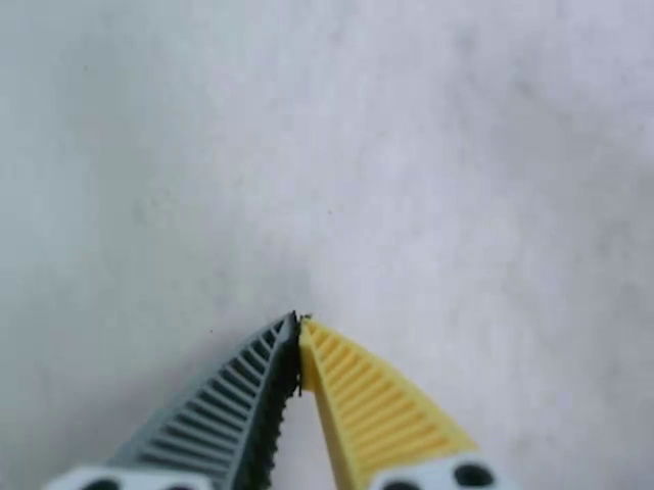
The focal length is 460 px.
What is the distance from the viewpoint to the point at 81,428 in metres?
0.146

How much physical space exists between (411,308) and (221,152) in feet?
0.282

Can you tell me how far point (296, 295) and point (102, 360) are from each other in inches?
2.60

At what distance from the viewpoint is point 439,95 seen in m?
0.168

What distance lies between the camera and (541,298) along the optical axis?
15.0 centimetres

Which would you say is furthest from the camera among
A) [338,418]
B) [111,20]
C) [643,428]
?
[111,20]

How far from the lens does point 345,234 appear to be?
0.521ft

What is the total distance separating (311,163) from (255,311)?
0.180 feet

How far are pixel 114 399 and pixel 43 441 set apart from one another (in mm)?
26

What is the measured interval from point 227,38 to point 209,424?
0.143m

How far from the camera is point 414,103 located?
0.168 m

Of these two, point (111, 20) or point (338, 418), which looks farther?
point (111, 20)

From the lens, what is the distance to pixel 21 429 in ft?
0.480

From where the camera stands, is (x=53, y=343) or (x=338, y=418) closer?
(x=338, y=418)

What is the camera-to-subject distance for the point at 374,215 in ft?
0.524

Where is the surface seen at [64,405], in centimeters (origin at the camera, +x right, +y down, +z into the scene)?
(-8.4, 5.1, 14.8)

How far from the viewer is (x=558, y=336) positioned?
0.147 metres

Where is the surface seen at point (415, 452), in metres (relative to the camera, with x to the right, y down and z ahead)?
(0.015, 0.036, 0.081)

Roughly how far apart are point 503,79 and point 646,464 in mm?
133

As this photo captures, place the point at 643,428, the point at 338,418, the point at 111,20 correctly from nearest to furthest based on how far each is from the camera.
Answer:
the point at 338,418 < the point at 643,428 < the point at 111,20

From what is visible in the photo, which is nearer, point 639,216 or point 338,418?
point 338,418

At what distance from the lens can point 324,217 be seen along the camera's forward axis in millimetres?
160

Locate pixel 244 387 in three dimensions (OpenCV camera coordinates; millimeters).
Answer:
(-18, 31, 101)
